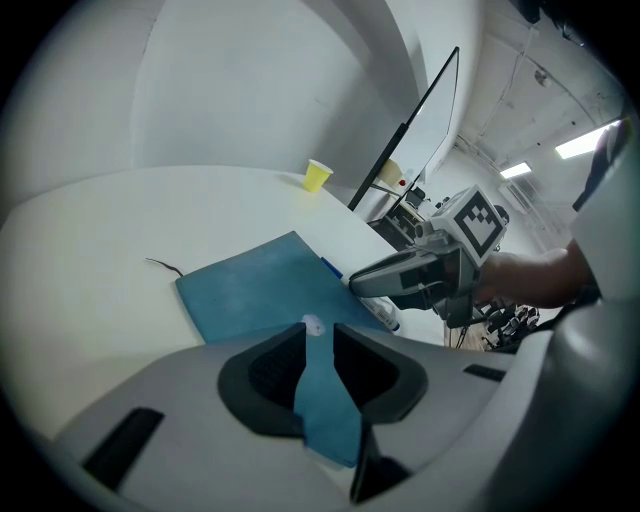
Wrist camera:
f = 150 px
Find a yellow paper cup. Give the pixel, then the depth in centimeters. (316, 176), 38 cm
